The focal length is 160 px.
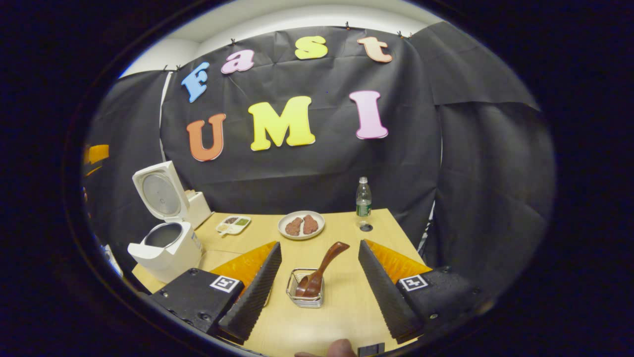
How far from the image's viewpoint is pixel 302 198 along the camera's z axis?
0.866m

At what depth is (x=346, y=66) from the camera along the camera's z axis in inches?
27.01

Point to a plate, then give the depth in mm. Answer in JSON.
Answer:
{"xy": [301, 225], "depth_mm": 671}

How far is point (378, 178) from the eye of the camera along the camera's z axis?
0.828 m

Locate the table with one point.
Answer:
[346, 317]

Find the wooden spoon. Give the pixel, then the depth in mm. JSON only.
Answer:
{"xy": [319, 267], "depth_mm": 305}

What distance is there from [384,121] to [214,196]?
3.729 feet

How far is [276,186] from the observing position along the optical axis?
85.4 centimetres

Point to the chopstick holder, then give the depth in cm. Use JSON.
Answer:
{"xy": [306, 293], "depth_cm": 25.9}

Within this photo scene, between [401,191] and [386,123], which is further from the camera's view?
[401,191]

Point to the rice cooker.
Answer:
(168, 243)

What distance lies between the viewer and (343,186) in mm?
845

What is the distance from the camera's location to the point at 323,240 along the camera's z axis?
0.563 metres

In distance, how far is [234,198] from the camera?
0.872m

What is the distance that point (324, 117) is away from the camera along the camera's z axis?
2.544ft

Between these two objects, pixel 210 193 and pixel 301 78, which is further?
pixel 210 193

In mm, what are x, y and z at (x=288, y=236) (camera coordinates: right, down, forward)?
(-117, 239, 579)

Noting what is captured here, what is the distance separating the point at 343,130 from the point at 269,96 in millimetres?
472

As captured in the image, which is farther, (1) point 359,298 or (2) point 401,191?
(2) point 401,191

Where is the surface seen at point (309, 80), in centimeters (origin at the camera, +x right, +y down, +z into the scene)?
(-5.1, -64.7, 73.0)

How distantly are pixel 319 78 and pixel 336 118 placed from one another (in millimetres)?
305

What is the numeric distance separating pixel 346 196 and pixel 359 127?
16.70 inches
